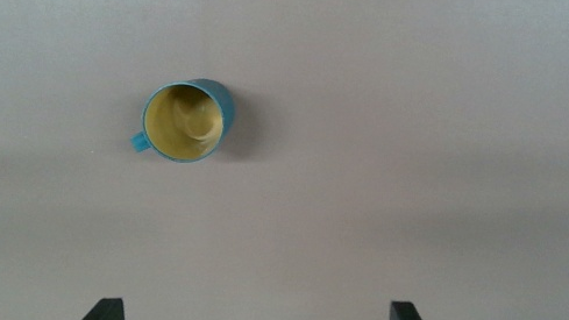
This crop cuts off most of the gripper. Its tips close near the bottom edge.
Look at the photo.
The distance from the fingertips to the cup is 406 millimetres.
